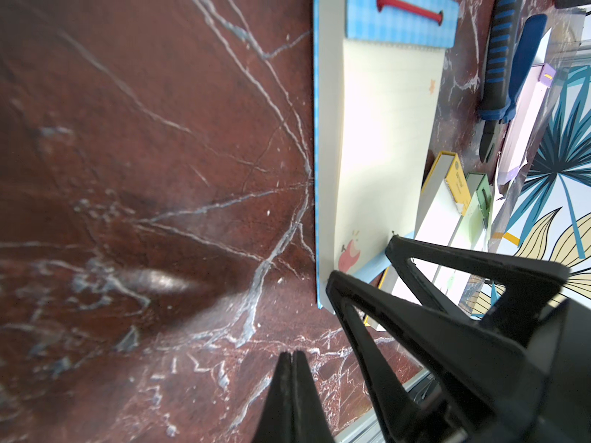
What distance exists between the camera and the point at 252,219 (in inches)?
4.08

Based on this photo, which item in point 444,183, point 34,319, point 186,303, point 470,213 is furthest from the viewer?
point 470,213

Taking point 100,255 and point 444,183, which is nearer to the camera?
point 100,255

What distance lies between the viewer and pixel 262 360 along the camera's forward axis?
13.5 centimetres

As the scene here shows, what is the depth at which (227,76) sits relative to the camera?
81 millimetres

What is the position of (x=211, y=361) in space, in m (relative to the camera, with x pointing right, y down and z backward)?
(-0.038, 0.059, -0.110)

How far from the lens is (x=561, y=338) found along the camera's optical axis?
83mm

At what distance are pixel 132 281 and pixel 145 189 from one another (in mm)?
28

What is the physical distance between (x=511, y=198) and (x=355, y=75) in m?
0.627

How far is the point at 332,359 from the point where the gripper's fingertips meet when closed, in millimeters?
111

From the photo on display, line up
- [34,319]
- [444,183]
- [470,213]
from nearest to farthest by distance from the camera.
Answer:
[34,319], [444,183], [470,213]

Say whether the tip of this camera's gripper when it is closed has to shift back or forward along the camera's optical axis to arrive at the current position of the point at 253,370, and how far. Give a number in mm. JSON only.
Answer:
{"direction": "forward", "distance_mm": 36}

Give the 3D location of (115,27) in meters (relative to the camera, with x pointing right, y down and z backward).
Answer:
(-0.044, -0.045, -0.060)

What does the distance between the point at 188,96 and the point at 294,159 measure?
0.160 feet

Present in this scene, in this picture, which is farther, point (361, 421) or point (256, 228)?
point (361, 421)

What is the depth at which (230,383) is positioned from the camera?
12.2 centimetres

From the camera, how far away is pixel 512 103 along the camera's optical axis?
0.253 metres

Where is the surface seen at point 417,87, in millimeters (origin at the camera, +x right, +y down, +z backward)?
(63, -65, -130)

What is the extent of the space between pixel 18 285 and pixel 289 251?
9.2 cm

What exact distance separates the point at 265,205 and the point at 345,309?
0.063m

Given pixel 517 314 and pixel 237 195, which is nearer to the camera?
pixel 237 195

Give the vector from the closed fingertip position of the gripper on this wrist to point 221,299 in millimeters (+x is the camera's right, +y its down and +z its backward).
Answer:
(-29, -19, -9)

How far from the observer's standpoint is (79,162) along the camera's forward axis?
6.2 centimetres

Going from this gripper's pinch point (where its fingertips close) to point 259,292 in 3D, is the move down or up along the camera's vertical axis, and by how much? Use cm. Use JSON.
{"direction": "up", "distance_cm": 1.9}

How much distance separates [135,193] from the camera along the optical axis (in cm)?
7.3

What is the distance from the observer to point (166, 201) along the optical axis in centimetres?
7.9
